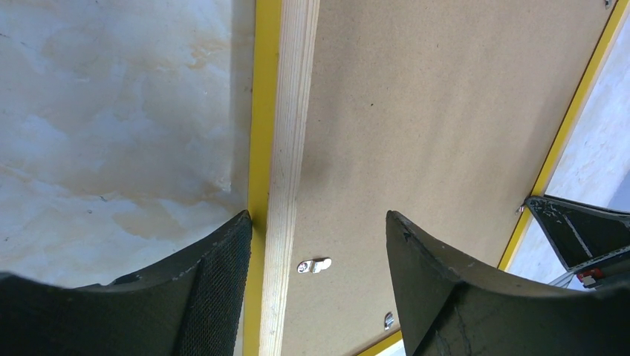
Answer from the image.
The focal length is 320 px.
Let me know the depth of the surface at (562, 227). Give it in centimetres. 31.7
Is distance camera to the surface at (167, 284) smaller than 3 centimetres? no
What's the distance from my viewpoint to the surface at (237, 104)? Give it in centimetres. 13.2
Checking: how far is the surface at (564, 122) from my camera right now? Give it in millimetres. 335
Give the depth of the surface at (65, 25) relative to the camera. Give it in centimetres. 9.3
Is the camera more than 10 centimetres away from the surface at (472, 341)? no
